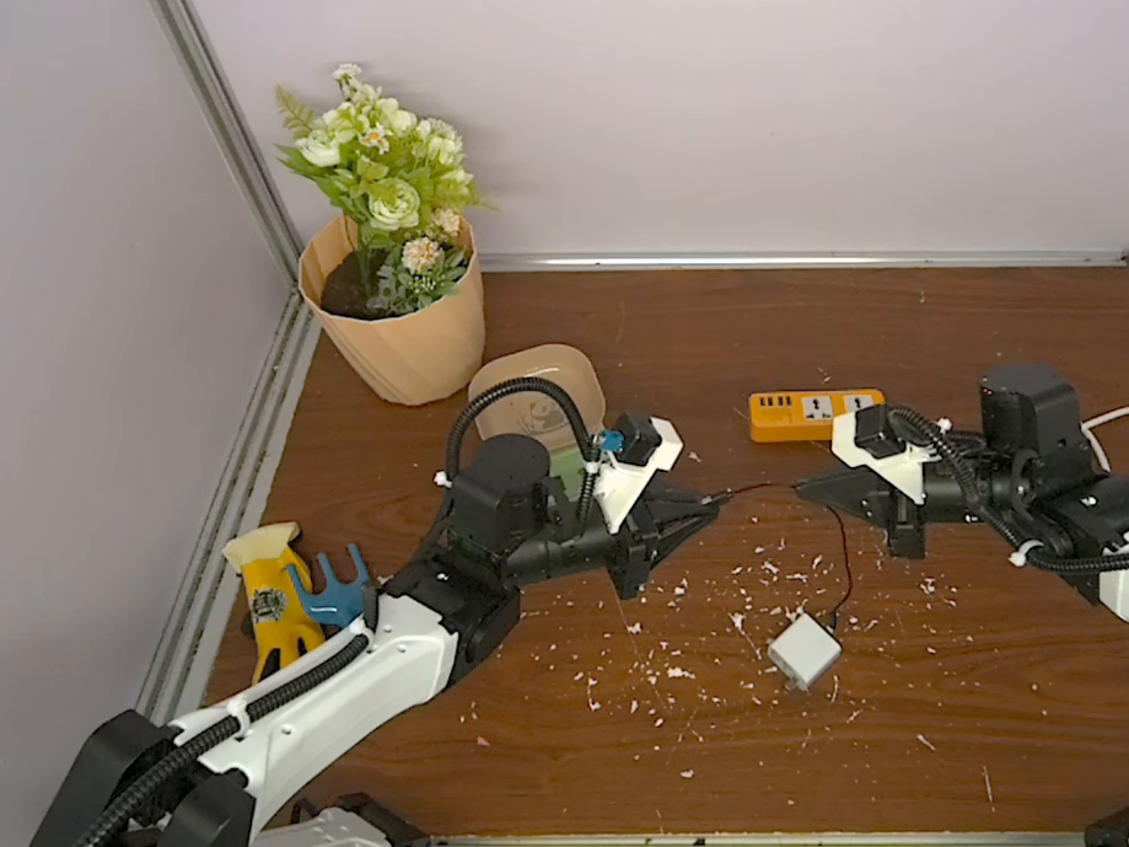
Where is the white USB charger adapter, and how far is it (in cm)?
(805, 652), 86.6 cm
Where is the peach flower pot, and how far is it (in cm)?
(433, 355), 98.8 cm
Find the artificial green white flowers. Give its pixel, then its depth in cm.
(403, 186), 92.7 cm
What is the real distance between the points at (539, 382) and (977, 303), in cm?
77.1
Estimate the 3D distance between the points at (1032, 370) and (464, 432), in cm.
41.3
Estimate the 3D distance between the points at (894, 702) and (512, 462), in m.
0.472
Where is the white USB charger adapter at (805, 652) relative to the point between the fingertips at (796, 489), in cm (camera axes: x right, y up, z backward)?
2.4, -17.6, -11.3
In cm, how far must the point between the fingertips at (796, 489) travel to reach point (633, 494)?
15.0
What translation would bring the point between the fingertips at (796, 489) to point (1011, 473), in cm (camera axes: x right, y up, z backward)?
13.6, 3.1, 12.0
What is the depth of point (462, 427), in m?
0.604
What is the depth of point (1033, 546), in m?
0.603
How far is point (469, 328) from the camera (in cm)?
99.4
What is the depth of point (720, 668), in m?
0.881
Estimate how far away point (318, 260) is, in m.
1.034
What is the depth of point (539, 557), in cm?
68.4
